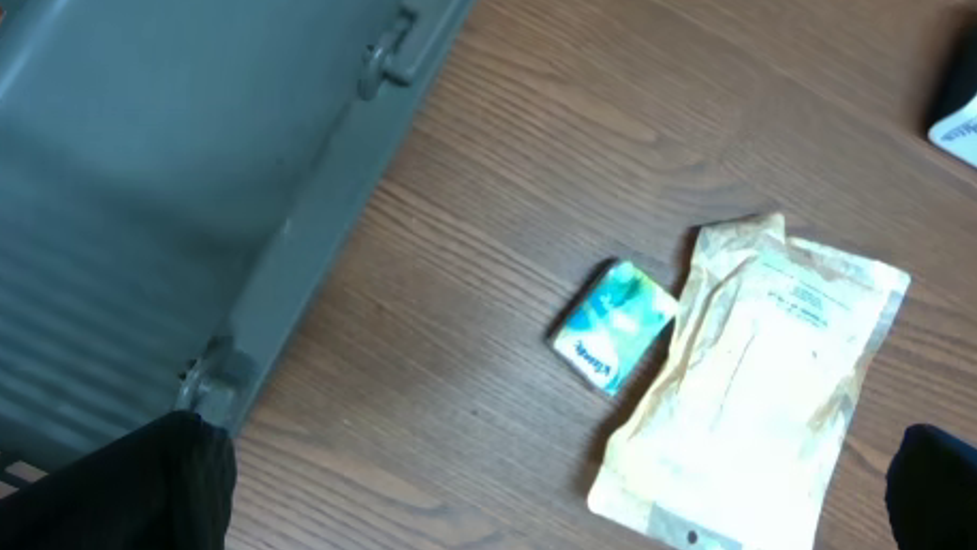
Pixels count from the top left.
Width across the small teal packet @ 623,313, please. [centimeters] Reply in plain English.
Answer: The breadth of the small teal packet @ 623,313 is about 5.0 cm.
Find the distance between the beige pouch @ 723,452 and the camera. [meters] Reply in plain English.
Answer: From the lens, the beige pouch @ 723,452 is about 0.436 m away.
